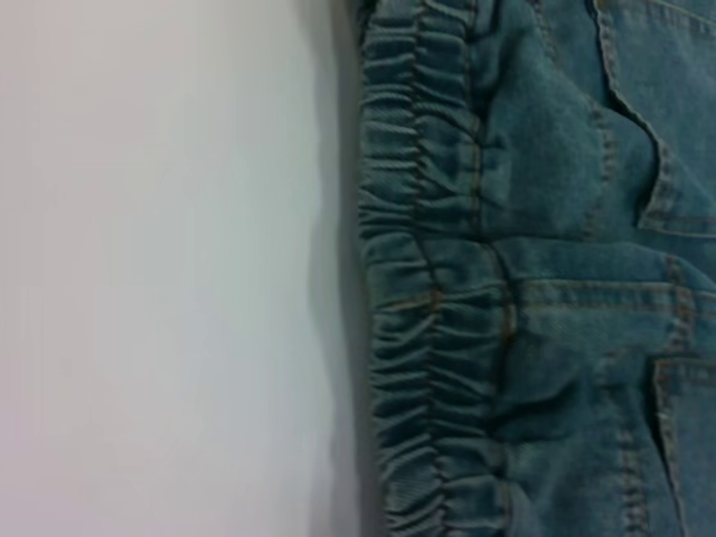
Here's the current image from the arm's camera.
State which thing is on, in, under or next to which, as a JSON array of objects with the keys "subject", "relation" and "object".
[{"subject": "denim garment", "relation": "on", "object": "white surface"}]
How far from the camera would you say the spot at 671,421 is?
around 262 mm
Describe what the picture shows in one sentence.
A blue denim garment with a gathered elastic waistband and pockets lies on a plain white surface.
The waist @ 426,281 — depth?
around 207 mm
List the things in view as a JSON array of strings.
["blue denim garment", "white surface"]
